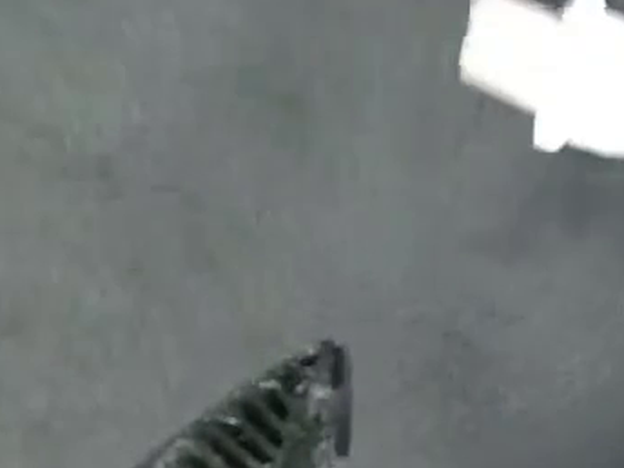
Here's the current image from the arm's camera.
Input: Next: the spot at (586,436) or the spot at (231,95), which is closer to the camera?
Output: spot at (231,95)
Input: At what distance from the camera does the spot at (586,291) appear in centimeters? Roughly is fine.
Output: 17
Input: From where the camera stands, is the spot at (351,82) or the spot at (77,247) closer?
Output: spot at (351,82)
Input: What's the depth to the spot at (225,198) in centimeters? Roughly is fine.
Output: 17
